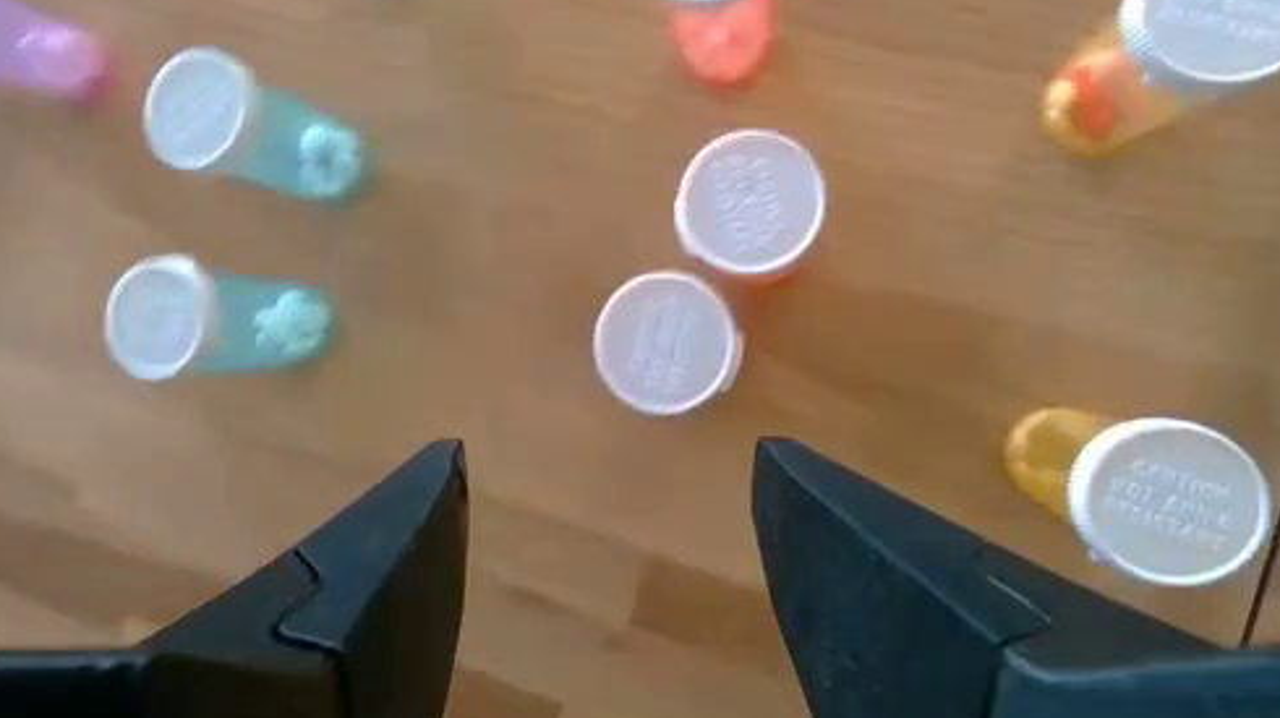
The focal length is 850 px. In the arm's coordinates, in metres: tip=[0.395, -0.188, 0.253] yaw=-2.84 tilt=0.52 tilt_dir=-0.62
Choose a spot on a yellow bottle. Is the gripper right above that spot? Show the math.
Yellow bottle: at (1226, 3)
Where the gripper would land: (730, 419)
Gap right in the image ≈ 0.085 m
Gap up in the image ≈ 0.071 m
Image right, in the arm's axes = (cos(yaw), sin(yaw)) = (cos(-2.84), sin(-2.84)) = (-0.955, -0.297)
Image up, in the arm's axes = (-sin(yaw), cos(yaw)) = (0.297, -0.955)
Move = gap right · image right + gap up · image up = 0.085 · (-0.955, -0.297) + 0.071 · (0.297, -0.955) = (-0.060, -0.093) m
New position = tip + move = (0.395, -0.188) + (-0.060, -0.093) = (0.335, -0.281) m
Length of the move = √((-0.060)² + (-0.093)²) = 0.111 m
Lined up (within 0.02 m)? 0.111 ≥ 0.02, so no
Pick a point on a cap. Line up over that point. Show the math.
Cap: at (664, 338)
Where the gripper would land: (730, 419)
Gap right in the image ≈ -0.004 m
Gap up in the image ≈ 0.019 m
Image right, in the arm's axes = (cos(yaw), sin(yaw)) = (cos(-2.84), sin(-2.84)) = (-0.955, -0.297)
Image up, in the arm's axes = (-sin(yaw), cos(yaw)) = (0.297, -0.955)
Move = gap right · image right + gap up · image up = -0.004 · (-0.955, -0.297) + 0.019 · (0.297, -0.955) = (0.009, -0.017) m
New position = tip + move = (0.395, -0.188) + (0.009, -0.017) = (0.404, -0.205) m
Length of the move = √(0.009² + (-0.017)²) = 0.019 m
Lined up already (within 0.02 m)? 0.019 < 0.02, so yes
